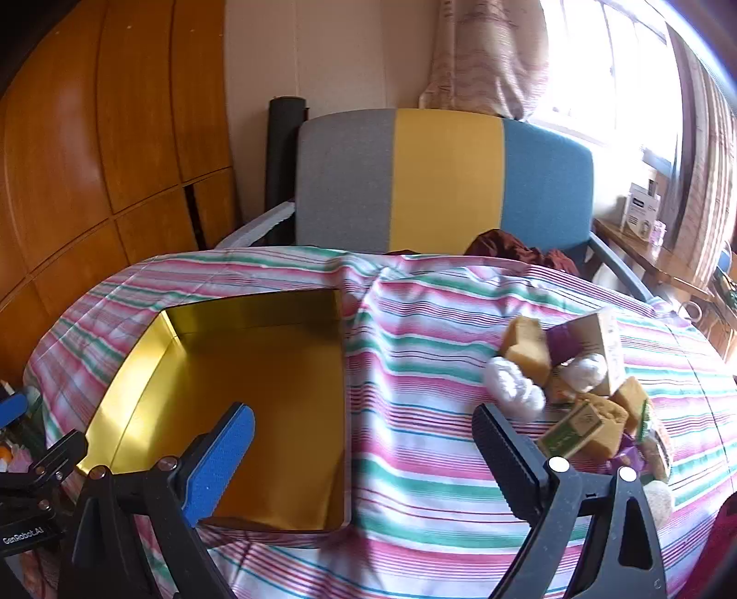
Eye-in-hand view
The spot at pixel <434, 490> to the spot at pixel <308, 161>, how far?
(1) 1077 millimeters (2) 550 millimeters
(1) 1077 millimeters

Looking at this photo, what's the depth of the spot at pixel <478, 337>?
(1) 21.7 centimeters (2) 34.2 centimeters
(2) 34.2 centimeters

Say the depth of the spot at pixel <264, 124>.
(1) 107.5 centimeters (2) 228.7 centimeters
(1) 107.5 centimeters

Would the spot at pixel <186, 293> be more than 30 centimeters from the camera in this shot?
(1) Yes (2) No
(1) Yes

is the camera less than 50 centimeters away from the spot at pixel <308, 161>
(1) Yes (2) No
(2) No

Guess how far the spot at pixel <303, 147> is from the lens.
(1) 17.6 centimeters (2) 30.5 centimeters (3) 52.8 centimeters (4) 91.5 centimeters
(4) 91.5 centimeters

